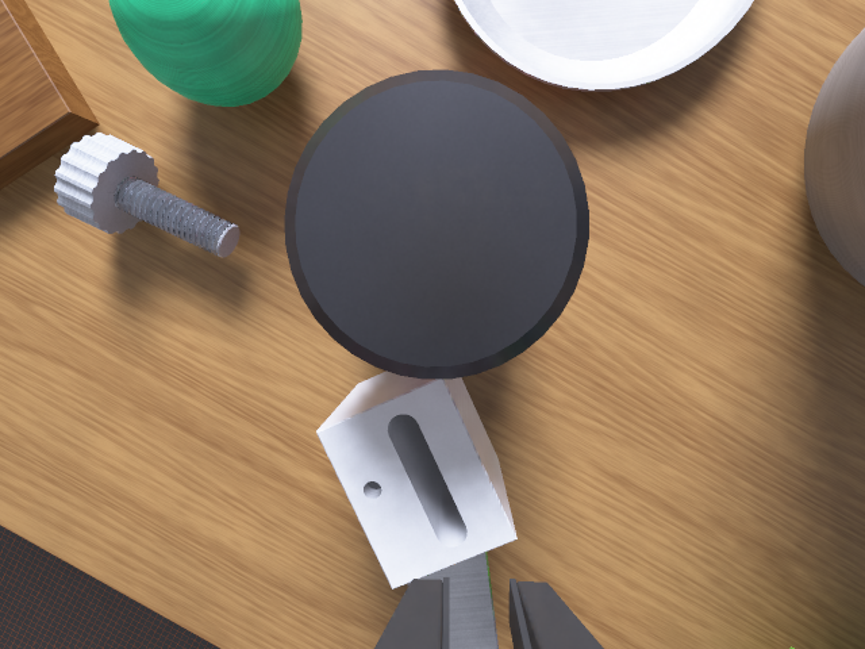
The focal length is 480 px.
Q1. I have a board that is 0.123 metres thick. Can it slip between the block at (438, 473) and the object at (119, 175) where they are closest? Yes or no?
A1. no

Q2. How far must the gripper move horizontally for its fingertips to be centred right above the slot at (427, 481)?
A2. 0.014 metres

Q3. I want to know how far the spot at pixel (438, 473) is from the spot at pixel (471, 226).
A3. 0.129 metres

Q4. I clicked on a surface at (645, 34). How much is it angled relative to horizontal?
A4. 0 degrees

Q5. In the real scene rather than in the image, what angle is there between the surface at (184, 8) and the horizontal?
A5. 26 degrees

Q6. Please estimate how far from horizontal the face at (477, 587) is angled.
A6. 0 degrees

